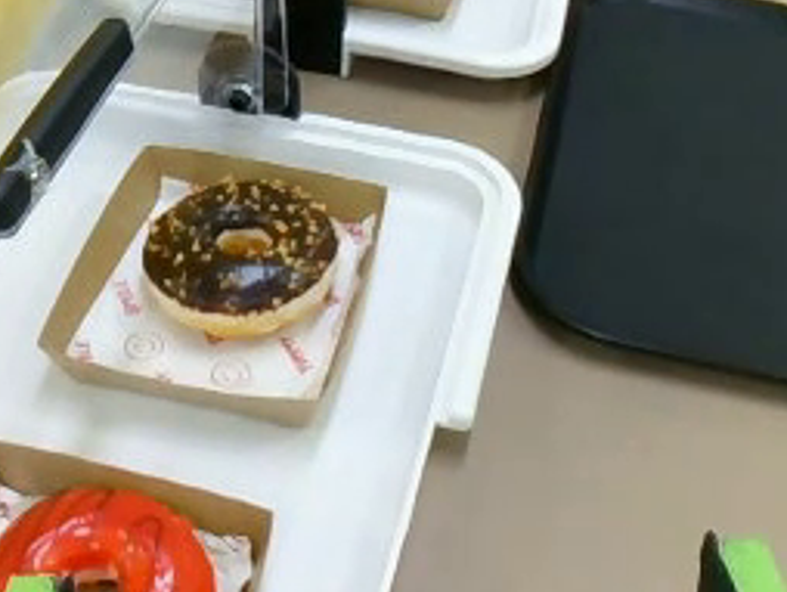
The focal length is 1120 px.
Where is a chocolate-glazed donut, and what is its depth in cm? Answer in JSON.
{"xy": [237, 258], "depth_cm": 53.0}
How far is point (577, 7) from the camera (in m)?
0.728
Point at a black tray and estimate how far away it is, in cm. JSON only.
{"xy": [742, 196], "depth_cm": 61.0}
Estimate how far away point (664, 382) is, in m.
0.521
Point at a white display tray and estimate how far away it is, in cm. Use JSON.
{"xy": [506, 26], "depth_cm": 70.4}
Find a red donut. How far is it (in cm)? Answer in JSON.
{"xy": [113, 537], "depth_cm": 40.4}
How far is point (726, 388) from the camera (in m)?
0.518
